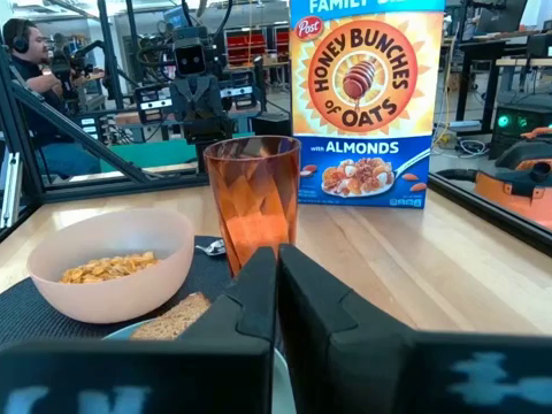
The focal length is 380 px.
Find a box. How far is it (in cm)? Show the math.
Position in the image: (366, 41)
Endpoints: (292, 104), (434, 104)
Size in the image = 434 − 292 = 142 px
Physical size ≈ 19.0 cm
Distance = focal length × physical size ÷ size in the image = 380 × 19.0 ÷ 142 = 50.8 cm
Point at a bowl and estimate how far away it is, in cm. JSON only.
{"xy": [129, 231], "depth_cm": 48.2}
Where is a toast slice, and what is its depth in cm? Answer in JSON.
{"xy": [165, 328], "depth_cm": 31.4}
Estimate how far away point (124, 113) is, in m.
2.175
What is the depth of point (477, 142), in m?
3.558
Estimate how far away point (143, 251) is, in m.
0.479
